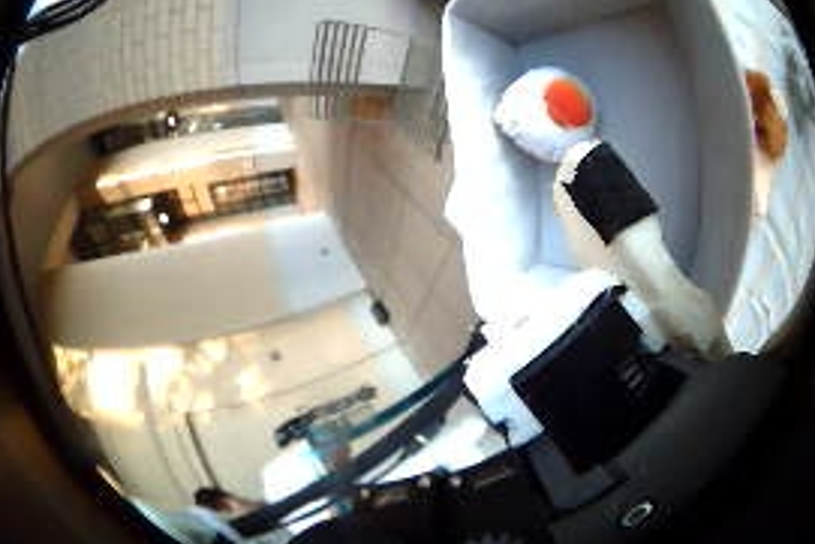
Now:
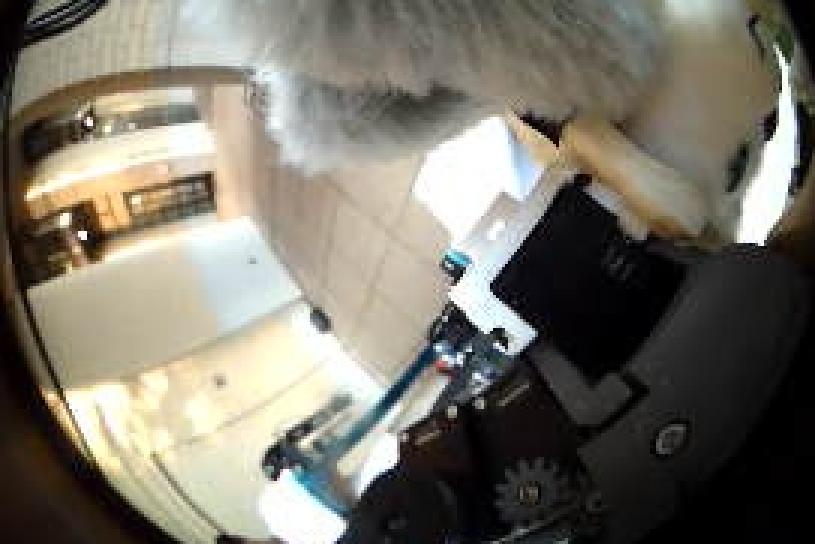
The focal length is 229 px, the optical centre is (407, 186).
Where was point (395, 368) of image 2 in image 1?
[437, 366]
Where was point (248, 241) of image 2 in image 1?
[322, 234]
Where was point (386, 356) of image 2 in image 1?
[433, 354]
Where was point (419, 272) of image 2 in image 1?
hidden
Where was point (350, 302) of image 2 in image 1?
[409, 300]
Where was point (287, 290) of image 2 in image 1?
[353, 281]
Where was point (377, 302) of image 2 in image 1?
[434, 305]
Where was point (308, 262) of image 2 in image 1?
[375, 259]
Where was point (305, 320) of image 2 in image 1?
[366, 311]
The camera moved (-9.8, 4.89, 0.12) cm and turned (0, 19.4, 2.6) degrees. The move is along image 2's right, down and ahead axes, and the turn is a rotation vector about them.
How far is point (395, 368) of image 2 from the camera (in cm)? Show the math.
In image 1: (437, 366)
Lens distortion: too large to triangulate
Depth: about 206.1 cm
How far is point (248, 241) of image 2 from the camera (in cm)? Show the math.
In image 1: (322, 234)
Lens distortion: too large to triangulate
Depth: about 330.4 cm
